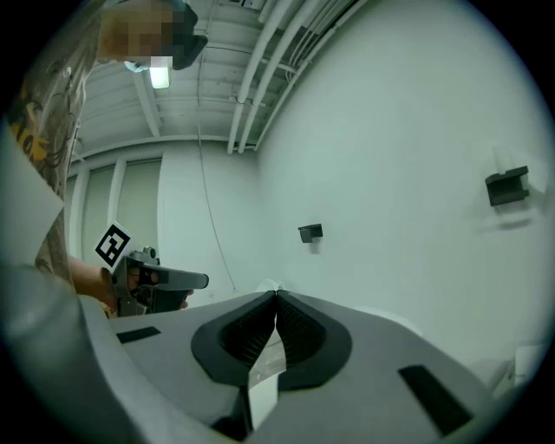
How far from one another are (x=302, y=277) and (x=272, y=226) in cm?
78.8

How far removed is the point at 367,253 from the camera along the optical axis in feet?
2.15

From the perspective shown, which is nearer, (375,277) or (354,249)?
(375,277)

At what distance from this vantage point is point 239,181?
6.511 ft

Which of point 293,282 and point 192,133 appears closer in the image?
point 293,282

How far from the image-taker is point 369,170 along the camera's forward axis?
0.60 metres

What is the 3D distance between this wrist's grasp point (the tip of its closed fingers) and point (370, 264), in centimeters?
77.9

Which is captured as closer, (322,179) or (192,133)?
(322,179)

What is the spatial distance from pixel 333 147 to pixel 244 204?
57.77 inches

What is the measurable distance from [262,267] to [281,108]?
7.134ft

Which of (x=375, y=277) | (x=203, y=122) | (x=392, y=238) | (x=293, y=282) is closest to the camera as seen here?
(x=392, y=238)

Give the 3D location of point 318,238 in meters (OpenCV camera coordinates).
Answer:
(0.333, 0.127, 1.020)

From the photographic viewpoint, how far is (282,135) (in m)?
1.39

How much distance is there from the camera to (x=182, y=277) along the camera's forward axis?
0.531 feet

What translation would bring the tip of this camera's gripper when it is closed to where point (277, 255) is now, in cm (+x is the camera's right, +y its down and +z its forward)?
(1.5, 37.8, 156.0)

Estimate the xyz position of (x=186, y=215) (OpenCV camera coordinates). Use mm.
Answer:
(-1253, -93, 1582)

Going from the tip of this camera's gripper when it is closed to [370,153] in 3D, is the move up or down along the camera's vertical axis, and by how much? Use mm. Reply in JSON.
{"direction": "up", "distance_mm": 431}

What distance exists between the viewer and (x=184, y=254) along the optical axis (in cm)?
148.6

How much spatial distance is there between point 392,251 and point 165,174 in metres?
2.60

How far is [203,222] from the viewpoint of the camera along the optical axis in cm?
166.4

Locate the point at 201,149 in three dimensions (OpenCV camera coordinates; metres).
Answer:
(-1.251, -1.203, 1.822)

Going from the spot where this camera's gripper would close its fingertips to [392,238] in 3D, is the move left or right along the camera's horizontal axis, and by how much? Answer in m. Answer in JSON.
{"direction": "right", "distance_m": 0.581}

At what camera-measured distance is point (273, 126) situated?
1.55 meters

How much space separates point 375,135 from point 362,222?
0.50 metres

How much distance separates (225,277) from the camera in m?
1.64

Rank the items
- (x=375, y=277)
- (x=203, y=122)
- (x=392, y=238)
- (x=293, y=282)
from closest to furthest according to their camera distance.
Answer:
(x=392, y=238)
(x=375, y=277)
(x=293, y=282)
(x=203, y=122)

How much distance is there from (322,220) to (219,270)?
146.7cm
